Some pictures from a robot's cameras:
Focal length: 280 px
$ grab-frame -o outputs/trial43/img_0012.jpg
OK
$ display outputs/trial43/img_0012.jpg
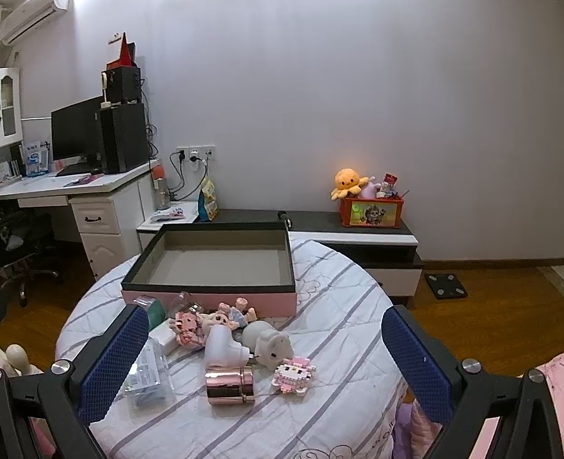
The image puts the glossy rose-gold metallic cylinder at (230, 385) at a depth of 0.26 metres.
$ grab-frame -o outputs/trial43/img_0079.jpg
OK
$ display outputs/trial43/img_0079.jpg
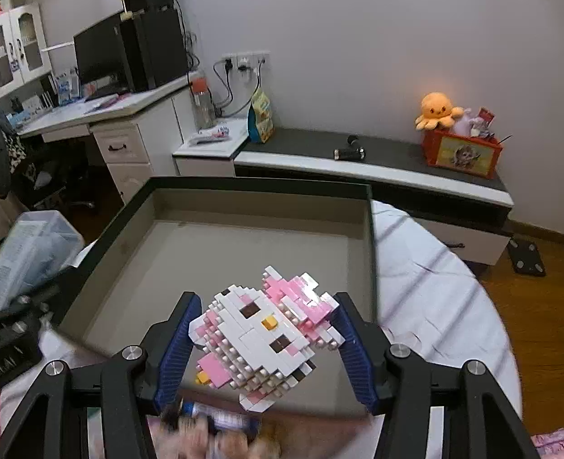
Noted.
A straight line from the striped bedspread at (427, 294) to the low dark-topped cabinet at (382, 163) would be 0.89 metres long.
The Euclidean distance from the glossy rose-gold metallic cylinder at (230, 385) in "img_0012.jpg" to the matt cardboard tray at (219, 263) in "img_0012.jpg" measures 0.32 metres.
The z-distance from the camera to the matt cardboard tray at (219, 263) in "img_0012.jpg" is 0.55 metres.
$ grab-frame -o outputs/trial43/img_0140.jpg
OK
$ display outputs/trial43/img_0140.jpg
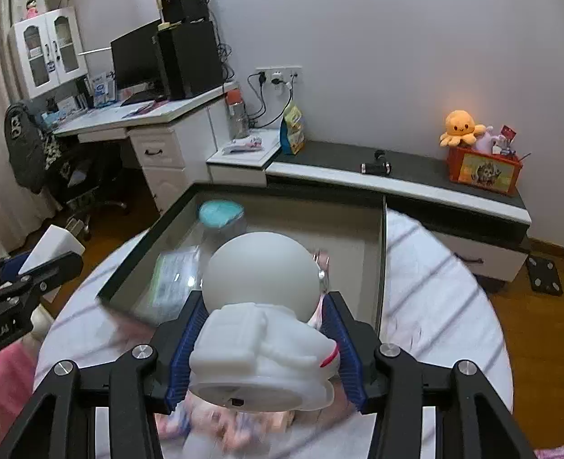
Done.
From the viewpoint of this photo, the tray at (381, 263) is 0.27 metres away.
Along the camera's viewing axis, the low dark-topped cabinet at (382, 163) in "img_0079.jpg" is 1.04 metres out.
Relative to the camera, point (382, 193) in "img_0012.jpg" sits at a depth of 1.48 metres.
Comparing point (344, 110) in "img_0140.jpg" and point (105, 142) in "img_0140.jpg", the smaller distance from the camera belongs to point (344, 110) in "img_0140.jpg".
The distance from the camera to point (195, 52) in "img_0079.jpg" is 1.17 metres.
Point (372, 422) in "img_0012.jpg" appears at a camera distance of 0.25 metres.
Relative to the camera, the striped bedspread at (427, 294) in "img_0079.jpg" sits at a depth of 0.25 metres.
